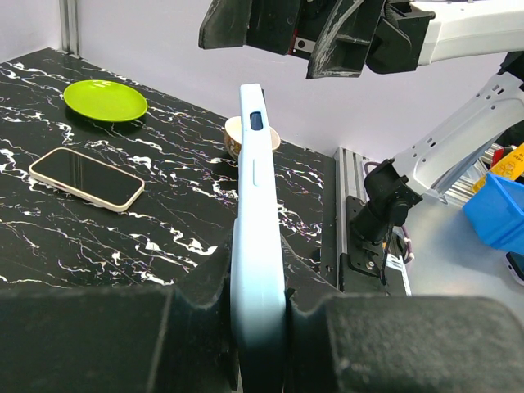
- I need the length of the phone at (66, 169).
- about 16 cm
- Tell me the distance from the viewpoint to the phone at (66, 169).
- about 48 cm
